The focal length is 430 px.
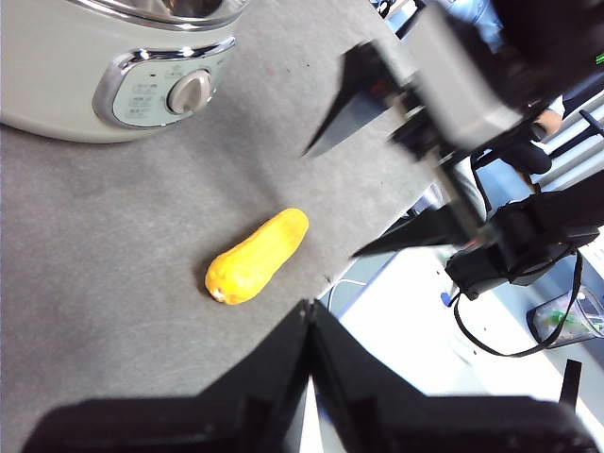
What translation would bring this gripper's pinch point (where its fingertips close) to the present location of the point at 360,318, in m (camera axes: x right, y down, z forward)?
(0.050, 0.062, 0.306)

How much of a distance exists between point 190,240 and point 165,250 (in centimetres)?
2.5

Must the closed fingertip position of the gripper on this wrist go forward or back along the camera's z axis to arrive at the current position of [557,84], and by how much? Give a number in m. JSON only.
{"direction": "forward", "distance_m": 0.096}

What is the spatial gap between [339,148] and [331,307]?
23.4 cm

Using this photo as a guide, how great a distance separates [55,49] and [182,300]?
0.184 meters

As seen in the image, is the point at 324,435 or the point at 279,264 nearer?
the point at 324,435

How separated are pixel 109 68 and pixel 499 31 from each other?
0.222m

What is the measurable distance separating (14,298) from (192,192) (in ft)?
0.531

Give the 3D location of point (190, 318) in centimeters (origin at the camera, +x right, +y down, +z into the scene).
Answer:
(-9.0, 6.9, 32.4)

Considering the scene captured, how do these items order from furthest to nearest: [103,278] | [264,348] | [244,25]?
[244,25]
[103,278]
[264,348]

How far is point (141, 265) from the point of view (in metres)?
0.321

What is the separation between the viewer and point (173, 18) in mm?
262

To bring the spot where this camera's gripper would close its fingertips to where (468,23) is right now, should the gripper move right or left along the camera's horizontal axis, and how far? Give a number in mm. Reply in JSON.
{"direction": "right", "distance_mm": 77}

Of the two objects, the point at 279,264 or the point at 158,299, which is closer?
the point at 158,299

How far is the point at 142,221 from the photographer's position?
1.115ft

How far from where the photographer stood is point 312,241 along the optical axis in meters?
0.447

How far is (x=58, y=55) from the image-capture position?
0.249m

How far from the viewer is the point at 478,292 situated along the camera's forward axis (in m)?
0.526

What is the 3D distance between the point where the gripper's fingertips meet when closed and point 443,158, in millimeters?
180

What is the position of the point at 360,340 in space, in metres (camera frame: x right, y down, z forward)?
(0.050, 0.110, 0.415)

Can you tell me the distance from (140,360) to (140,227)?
102 mm

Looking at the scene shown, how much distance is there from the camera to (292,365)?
0.091 meters

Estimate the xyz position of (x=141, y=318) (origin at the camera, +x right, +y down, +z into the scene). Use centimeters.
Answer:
(-11.8, 6.4, 30.2)

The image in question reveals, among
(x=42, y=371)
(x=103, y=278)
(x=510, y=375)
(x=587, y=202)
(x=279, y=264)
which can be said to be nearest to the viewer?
(x=42, y=371)

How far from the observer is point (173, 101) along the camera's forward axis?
0.306m

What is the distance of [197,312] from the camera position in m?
0.330
